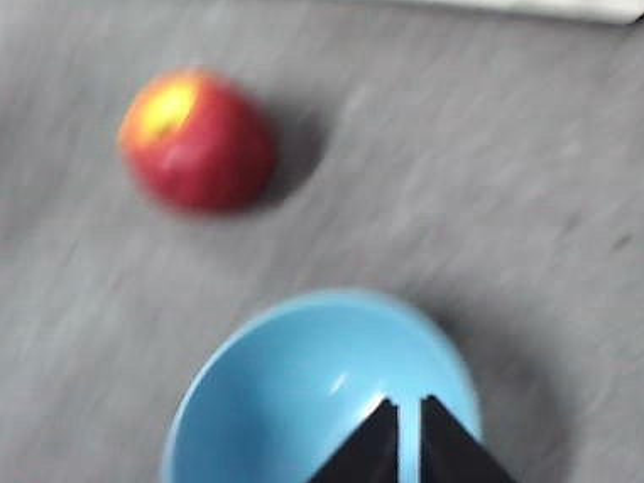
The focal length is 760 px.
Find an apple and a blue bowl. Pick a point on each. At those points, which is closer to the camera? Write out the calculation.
Apple: at (195, 142), depth ≈ 35.9 cm
Blue bowl: at (303, 374), depth ≈ 32.1 cm
Compare the depths: 32.1 < 35.9
Closer: blue bowl
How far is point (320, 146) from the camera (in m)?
0.412
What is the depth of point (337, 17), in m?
0.456
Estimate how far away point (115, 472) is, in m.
0.356
